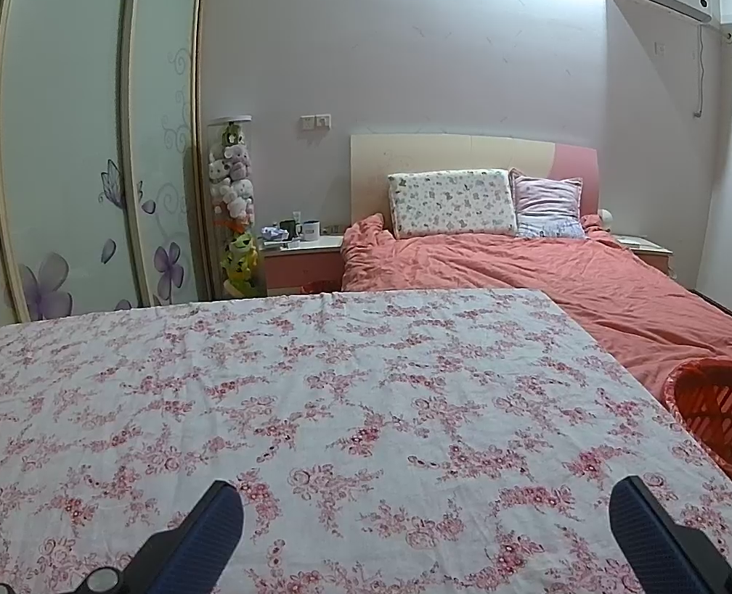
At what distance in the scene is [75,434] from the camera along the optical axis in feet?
1.212

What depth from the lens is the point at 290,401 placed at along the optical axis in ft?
1.394

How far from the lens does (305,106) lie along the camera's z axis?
2352mm

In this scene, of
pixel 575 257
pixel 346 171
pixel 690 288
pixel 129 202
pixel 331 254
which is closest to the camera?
pixel 129 202

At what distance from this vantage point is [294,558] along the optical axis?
243 mm

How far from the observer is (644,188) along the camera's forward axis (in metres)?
2.538

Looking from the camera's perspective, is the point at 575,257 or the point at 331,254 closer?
the point at 575,257

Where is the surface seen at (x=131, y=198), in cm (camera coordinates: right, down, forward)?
(-96.1, -42.9, 162.4)

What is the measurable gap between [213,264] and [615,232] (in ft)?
8.354

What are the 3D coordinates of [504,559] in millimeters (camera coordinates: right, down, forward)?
(83, 162, 233)

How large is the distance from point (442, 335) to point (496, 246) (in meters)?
1.658

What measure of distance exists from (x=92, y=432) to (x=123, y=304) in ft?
4.628

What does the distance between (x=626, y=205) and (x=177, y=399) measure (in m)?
2.960

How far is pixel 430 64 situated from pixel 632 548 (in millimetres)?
2634

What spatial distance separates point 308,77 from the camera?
7.539 feet

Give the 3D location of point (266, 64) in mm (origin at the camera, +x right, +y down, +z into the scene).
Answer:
(-593, -1325, 2255)

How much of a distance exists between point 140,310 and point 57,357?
0.605ft

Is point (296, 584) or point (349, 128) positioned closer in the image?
point (296, 584)

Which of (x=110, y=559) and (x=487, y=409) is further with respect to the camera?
(x=487, y=409)

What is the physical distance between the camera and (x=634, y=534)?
0.084 m

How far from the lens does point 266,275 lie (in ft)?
7.554

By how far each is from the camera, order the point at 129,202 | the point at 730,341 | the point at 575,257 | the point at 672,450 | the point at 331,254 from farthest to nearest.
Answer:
the point at 331,254 → the point at 575,257 → the point at 129,202 → the point at 730,341 → the point at 672,450

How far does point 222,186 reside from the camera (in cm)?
226.8
